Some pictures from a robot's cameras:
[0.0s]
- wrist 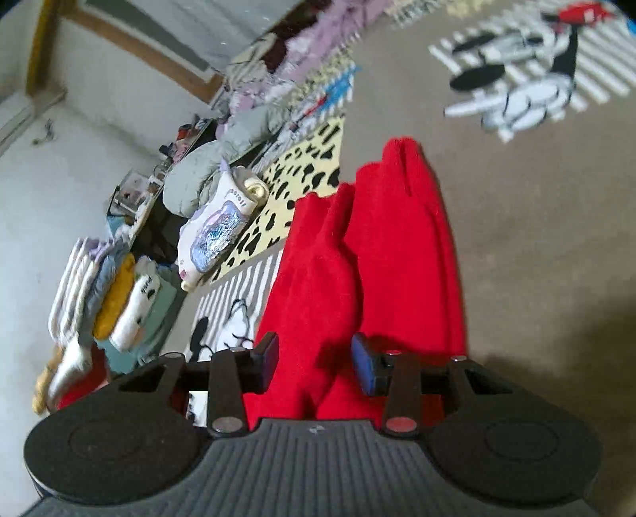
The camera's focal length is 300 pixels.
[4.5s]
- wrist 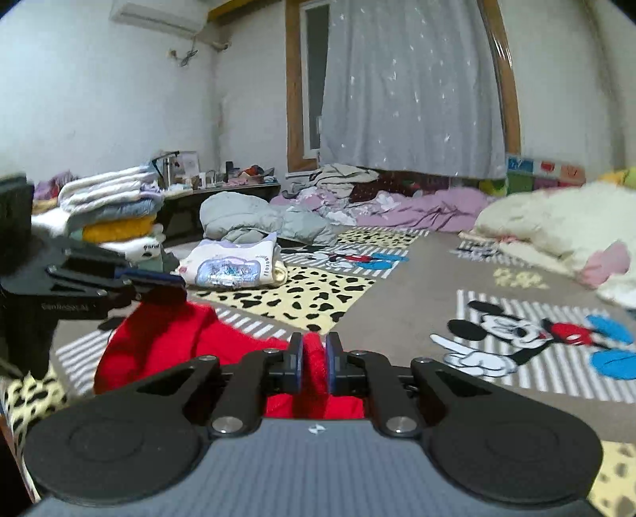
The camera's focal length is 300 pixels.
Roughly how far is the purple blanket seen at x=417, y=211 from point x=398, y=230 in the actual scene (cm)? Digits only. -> 16.8
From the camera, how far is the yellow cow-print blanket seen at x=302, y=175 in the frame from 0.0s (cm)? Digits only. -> 41.8
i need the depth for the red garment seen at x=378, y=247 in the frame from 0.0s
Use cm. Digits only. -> 20.0
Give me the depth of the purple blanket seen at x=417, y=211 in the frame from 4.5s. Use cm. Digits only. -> 128.2
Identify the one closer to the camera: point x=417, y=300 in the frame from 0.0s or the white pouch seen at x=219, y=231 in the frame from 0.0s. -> point x=417, y=300 in the frame from 0.0s
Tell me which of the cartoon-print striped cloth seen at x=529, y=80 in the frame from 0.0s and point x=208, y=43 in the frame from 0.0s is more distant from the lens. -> point x=208, y=43 in the frame from 0.0s
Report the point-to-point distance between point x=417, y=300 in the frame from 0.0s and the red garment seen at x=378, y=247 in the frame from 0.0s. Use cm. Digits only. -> 5.3
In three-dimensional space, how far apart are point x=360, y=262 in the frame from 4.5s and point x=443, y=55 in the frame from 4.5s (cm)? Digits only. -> 145.4
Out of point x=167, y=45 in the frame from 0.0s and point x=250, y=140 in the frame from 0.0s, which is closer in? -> point x=250, y=140 in the frame from 0.0s
